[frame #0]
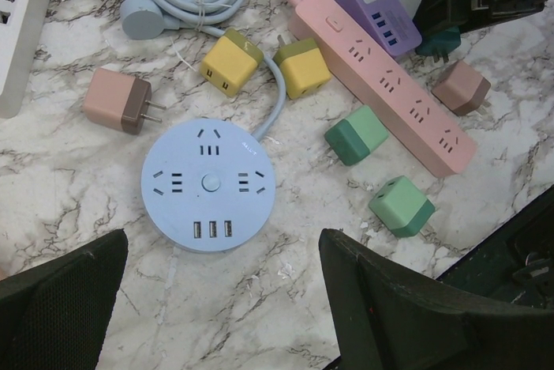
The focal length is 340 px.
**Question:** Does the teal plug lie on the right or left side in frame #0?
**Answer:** right

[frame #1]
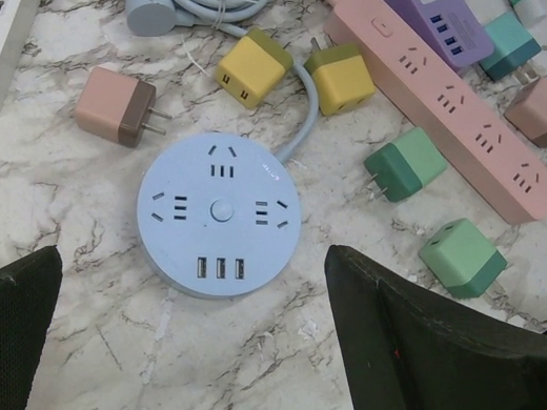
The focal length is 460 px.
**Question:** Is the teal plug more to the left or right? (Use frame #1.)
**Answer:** right

